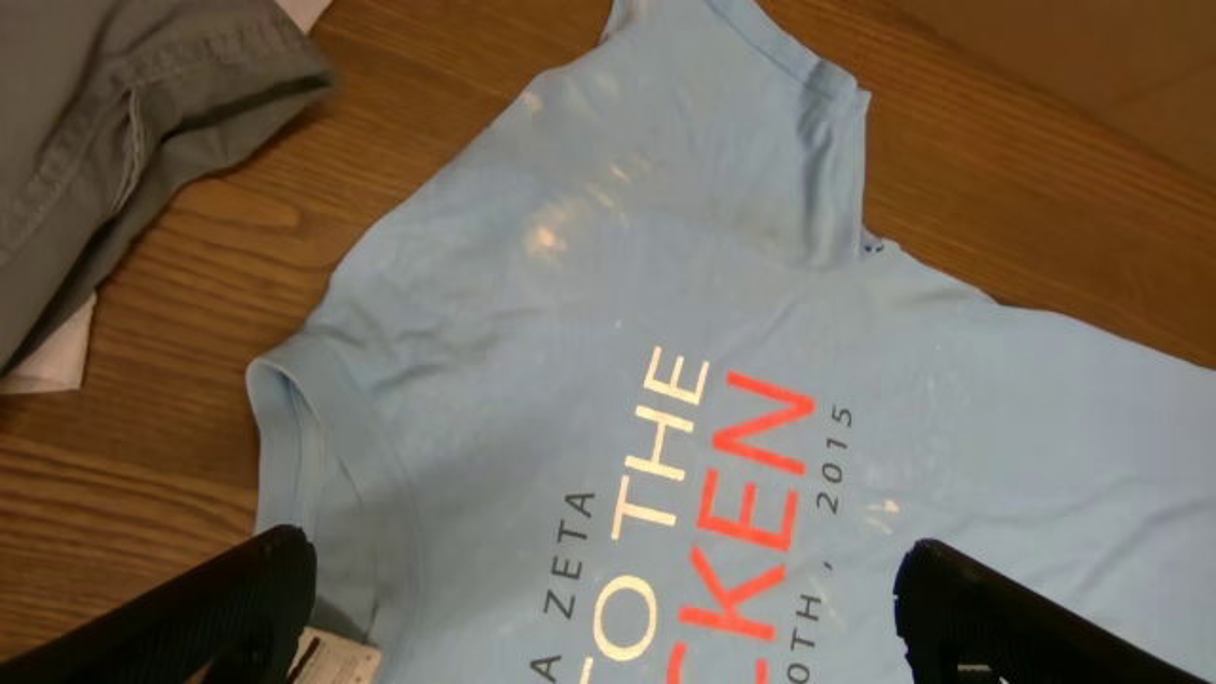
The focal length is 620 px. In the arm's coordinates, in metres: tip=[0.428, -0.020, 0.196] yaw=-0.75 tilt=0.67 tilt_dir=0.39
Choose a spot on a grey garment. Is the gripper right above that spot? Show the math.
Grey garment: at (158, 84)
Going straight down, the gripper lands at: (470, 473)
Gap right in the picture ~ -0.120 m
Gap up in the picture ~ 0.137 m
Picture right, in the arm's axes = (cos(yaw), sin(yaw)) = (cos(-0.75), sin(-0.75)) = (0.732, -0.682)
Picture up, in the arm's axes = (-sin(yaw), cos(yaw)) = (0.682, 0.732)
Move = gap right * picture right + gap up * picture up = -0.120 * (0.732, -0.682) + 0.137 * (0.682, 0.732) = (0.006, 0.182) m
Target = tip + move = (0.428, -0.020) + (0.006, 0.182) = (0.434, 0.162) m
Distance to move = sqrt(0.006**2 + 0.182**2) = 0.182 m
Lined up (within 0.02 m)? 0.182 >= 0.02, so no
